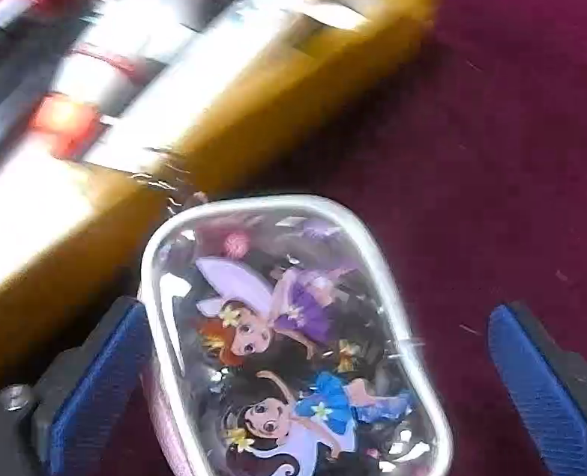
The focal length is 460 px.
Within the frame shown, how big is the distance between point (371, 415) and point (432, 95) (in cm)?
15.9

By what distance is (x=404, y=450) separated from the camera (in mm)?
106

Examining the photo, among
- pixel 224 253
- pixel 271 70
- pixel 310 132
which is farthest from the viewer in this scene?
pixel 310 132

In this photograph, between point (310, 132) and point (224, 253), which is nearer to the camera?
point (224, 253)

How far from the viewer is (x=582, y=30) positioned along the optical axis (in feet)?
0.868

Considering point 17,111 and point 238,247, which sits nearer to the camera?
point 238,247

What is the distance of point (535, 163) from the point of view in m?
0.198

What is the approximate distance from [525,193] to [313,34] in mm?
118

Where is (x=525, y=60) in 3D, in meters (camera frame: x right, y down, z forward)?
(0.139, -0.103, 0.234)

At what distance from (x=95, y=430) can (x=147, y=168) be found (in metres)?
0.070

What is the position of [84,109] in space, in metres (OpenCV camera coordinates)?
(-0.079, -0.045, 0.154)

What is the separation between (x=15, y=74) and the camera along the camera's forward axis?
0.164 metres

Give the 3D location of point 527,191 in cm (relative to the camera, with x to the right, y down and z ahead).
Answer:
(10.6, -1.9, 19.0)

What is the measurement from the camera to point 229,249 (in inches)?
4.87

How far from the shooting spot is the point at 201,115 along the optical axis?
0.138m

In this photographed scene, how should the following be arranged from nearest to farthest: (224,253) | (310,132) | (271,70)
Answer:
(224,253) < (271,70) < (310,132)

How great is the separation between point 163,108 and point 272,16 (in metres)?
0.062

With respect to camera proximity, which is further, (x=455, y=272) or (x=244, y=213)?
(x=455, y=272)

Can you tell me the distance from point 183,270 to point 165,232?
0.011 meters

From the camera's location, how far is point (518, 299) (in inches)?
6.52

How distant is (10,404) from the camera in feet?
0.230

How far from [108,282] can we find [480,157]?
16.3 cm

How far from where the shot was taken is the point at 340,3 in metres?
0.211
